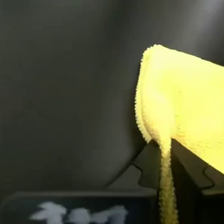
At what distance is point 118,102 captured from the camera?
0.109 m

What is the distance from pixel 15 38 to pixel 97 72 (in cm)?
4.6

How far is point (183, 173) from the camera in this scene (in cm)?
6.9

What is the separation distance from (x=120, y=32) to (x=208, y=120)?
0.254ft

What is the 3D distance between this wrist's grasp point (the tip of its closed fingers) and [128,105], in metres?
0.029

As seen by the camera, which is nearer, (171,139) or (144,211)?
(144,211)

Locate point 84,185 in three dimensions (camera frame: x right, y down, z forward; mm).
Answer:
(-11, 31, 87)

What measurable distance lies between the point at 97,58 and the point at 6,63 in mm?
45

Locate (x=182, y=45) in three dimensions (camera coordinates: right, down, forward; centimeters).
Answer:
(4.9, -4.7, 13.5)

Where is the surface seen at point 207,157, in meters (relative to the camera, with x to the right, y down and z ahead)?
(0.052, 0.025, 0.104)

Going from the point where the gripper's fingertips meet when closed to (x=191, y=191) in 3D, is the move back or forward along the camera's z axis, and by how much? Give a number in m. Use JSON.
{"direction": "back", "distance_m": 0.045}

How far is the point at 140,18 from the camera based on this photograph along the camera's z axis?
138mm

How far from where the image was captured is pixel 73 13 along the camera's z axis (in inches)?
5.11

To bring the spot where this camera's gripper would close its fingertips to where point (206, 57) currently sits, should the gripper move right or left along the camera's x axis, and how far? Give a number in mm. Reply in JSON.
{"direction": "right", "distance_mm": 40}

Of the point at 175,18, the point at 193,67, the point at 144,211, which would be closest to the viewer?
the point at 144,211

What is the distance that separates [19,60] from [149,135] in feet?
0.251

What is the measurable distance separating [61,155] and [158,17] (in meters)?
0.115

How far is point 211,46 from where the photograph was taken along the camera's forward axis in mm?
140

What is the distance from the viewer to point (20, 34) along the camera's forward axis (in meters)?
0.117

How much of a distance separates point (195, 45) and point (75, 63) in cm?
8.5

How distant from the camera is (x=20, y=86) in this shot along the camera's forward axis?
10.5cm

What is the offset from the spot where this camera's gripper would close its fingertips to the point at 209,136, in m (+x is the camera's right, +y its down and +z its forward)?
(0.028, -0.005, 0.001)

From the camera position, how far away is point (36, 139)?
91 millimetres

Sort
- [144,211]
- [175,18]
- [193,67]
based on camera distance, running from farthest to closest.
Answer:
[175,18], [193,67], [144,211]

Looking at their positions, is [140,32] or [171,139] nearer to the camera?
[171,139]

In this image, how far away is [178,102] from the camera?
11.3cm

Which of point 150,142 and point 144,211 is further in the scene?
point 150,142
